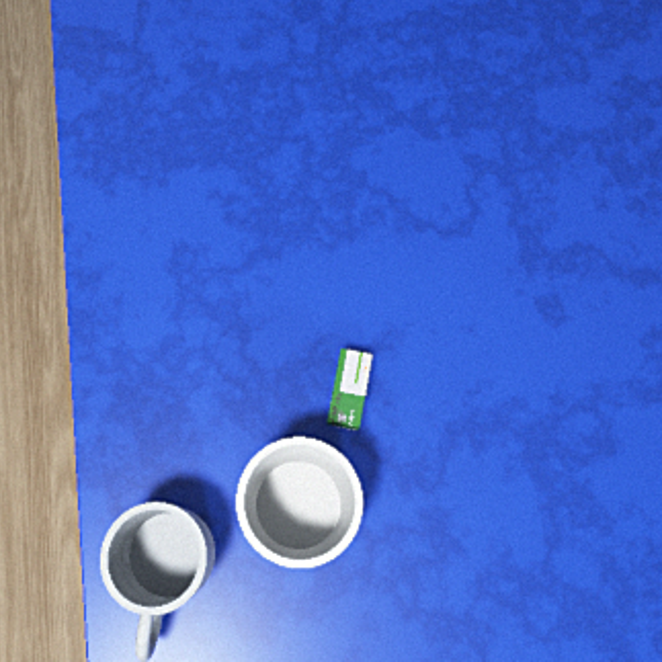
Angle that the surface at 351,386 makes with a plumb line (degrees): 90°
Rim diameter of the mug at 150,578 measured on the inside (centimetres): 6.4 centimetres
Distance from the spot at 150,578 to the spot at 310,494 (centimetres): 13.9 centimetres
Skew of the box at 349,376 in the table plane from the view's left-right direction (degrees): 79°
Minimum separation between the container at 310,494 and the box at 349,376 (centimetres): 2.7 centimetres
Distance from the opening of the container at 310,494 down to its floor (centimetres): 8.0 centimetres
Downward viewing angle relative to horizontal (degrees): 75°
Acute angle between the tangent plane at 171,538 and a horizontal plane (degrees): 0°
